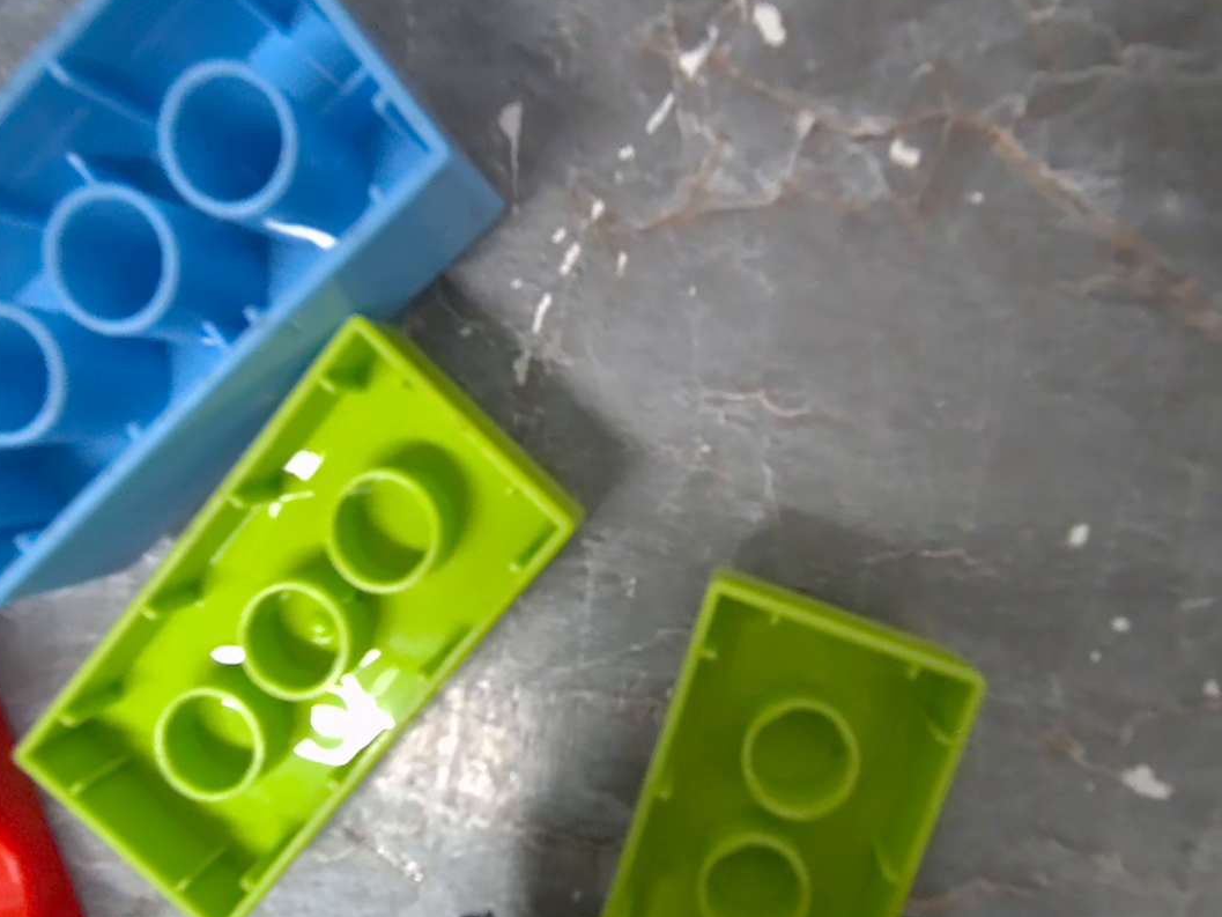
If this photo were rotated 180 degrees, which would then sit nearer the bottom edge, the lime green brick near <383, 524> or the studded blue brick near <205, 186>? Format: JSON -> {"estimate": "the studded blue brick"}
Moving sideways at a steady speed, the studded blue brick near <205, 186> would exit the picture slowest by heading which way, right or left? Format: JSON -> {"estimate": "right"}
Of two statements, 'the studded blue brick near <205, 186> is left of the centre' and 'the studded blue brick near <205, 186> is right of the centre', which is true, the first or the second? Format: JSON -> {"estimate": "the first"}
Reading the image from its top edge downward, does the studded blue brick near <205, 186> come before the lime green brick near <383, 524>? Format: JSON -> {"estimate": "yes"}
